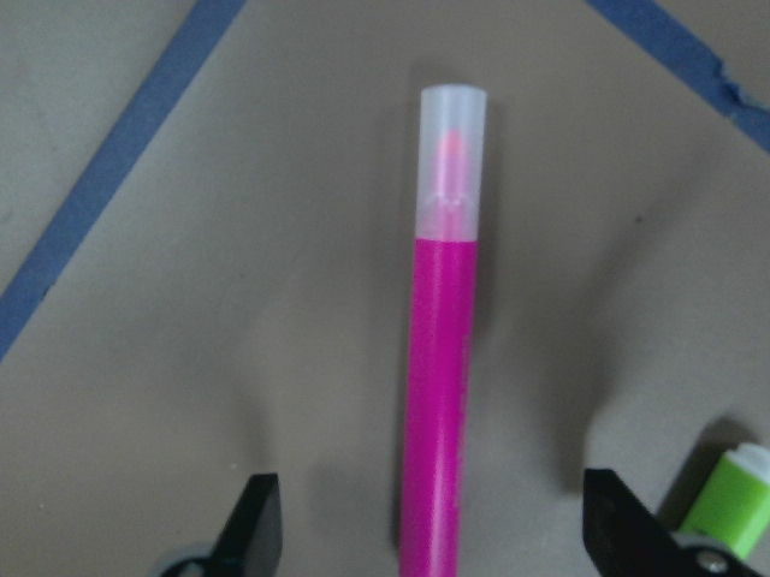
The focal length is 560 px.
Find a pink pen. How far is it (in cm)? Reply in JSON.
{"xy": [452, 108], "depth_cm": 13.3}
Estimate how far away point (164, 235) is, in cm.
15.2
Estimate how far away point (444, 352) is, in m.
0.138
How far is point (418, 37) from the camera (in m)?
0.139
